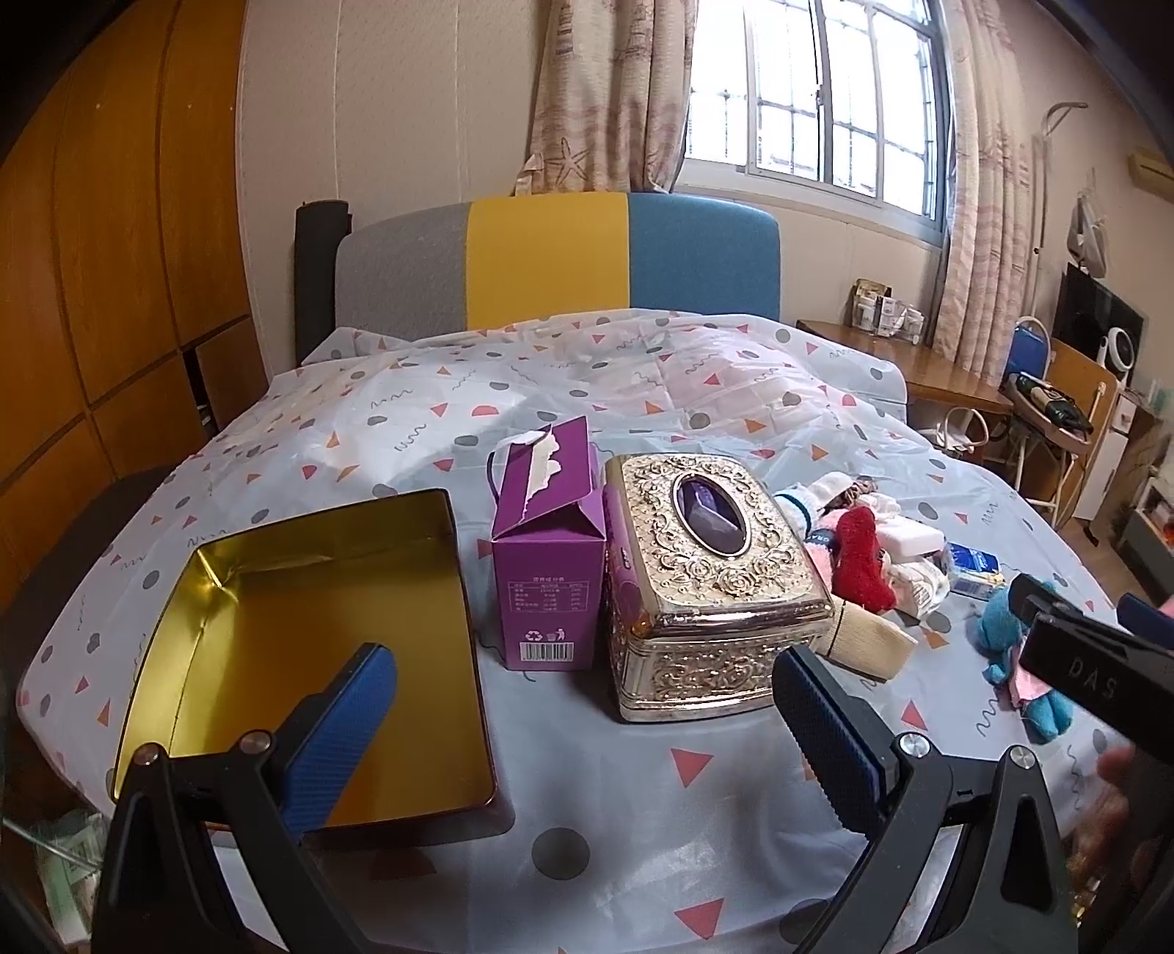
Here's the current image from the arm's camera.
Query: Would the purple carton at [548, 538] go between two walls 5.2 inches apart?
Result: Yep
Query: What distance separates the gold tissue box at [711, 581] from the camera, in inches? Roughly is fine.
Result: 9 inches
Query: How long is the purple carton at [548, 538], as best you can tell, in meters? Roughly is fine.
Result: 0.15 meters
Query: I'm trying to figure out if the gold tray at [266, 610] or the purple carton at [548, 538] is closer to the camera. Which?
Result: The purple carton
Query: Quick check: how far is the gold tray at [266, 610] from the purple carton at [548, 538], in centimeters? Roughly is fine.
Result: 29 centimeters
